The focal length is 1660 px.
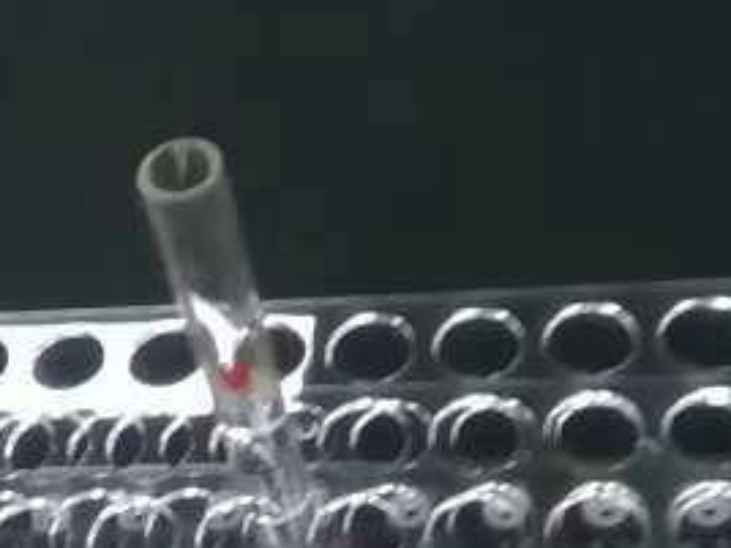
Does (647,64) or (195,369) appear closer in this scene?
(195,369)

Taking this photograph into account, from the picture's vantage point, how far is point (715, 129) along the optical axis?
493 millimetres

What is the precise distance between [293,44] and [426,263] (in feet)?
0.36

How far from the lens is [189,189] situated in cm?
30.8

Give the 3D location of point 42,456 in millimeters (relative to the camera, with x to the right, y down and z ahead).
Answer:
(-73, 42, 373)

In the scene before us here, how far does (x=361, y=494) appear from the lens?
365 mm

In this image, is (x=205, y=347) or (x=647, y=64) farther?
(x=647, y=64)

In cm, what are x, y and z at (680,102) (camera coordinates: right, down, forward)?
(9.2, -5.1, 50.3)

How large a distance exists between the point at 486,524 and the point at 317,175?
0.17 meters

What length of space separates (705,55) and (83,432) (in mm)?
241

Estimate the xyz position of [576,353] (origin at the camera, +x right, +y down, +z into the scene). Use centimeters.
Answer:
(4.6, 1.7, 36.8)

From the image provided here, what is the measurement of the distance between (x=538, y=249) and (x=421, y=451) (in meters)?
0.12

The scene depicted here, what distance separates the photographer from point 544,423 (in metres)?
0.36

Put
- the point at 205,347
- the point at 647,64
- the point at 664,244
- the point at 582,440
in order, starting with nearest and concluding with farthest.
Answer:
the point at 205,347
the point at 582,440
the point at 664,244
the point at 647,64

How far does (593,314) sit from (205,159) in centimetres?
10.7

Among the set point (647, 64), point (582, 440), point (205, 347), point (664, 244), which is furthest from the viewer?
point (647, 64)

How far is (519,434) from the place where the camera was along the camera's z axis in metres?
0.36

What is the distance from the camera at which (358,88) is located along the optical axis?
52.8cm

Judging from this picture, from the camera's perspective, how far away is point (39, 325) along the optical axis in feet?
1.27

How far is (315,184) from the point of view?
0.50 meters

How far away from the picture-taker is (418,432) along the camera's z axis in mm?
363

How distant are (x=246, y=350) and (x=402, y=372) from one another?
4.6 cm

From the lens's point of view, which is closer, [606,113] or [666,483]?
[666,483]
